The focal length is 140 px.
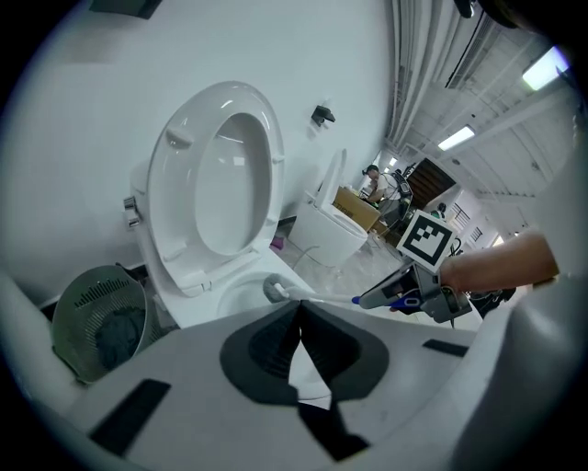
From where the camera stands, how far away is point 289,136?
78.3cm

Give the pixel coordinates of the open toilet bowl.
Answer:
(230, 293)

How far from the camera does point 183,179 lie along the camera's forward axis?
17.5 centimetres

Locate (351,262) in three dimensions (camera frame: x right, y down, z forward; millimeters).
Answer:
(676, 360, 1637)

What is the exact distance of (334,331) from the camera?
6.7cm

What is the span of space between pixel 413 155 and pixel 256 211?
5272 millimetres

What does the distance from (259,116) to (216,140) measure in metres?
0.107

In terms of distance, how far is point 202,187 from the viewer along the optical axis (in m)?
0.248

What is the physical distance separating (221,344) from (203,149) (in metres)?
0.260

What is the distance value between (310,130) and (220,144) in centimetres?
88.9

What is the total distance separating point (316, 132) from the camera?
3.138ft

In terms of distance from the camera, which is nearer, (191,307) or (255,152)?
(191,307)

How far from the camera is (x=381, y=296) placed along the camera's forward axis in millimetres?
193

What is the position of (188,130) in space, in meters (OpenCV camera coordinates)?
(-0.164, -0.157, 0.148)

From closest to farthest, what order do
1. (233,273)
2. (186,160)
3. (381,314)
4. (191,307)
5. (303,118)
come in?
(186,160) → (191,307) → (233,273) → (303,118) → (381,314)

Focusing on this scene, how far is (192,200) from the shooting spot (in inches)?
7.79

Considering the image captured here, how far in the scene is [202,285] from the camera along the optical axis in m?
0.276

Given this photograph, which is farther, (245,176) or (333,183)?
(333,183)
